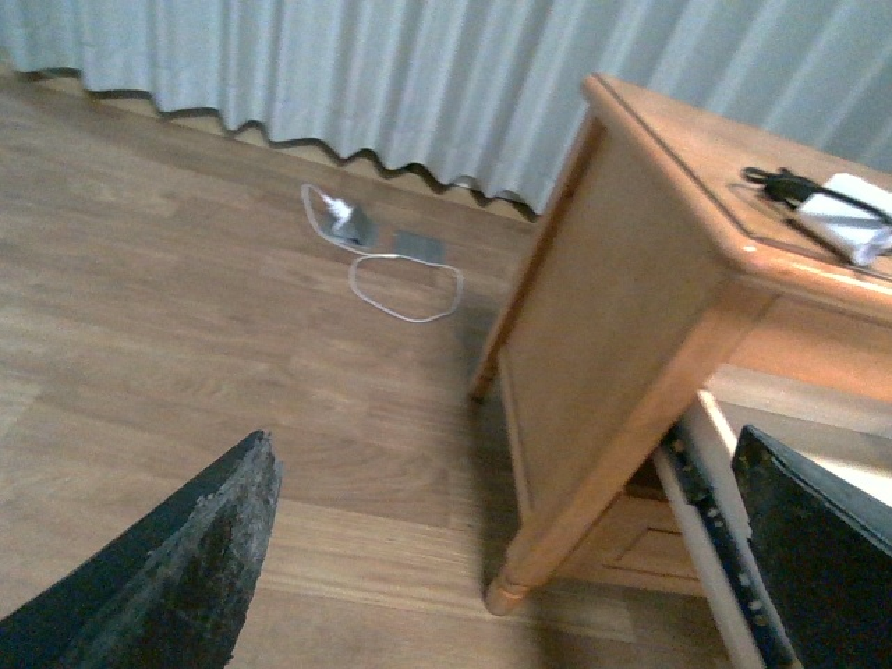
Is the gripper to the left of the charger near (836, 215) in the image? Answer yes or no.

Yes

gripper pushed 50 cm where it points... still short of the charger near (836, 215)? Answer yes or no.

No

